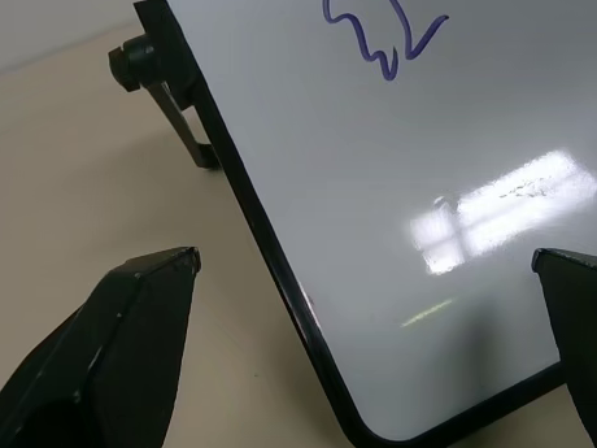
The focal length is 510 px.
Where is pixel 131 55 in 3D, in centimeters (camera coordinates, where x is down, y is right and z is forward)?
(-4.8, -4.7, 14.7)

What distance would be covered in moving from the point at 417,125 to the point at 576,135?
0.141 ft

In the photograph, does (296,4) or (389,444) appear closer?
(389,444)

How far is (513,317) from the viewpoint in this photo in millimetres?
122

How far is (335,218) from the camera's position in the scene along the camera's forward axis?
134mm

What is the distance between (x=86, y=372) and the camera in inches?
2.50

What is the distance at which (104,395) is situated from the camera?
0.065 m

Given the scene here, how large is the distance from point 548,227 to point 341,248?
0.053 m

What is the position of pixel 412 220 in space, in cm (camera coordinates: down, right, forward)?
(-0.1, 2.9, 13.1)

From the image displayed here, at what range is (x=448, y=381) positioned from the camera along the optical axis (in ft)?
0.393

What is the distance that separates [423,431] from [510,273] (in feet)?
0.144

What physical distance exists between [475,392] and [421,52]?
0.094 m

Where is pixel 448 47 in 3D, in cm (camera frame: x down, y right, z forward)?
(-5.1, 4.3, 14.6)

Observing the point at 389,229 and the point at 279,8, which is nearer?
the point at 389,229

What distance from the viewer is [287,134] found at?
0.142 metres

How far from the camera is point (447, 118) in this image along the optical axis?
139 millimetres

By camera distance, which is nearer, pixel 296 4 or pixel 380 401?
pixel 380 401

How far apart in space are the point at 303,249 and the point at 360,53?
60 mm

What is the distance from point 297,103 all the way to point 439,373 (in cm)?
8.1

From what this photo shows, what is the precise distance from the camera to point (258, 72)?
0.148 meters

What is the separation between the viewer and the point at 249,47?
0.151m
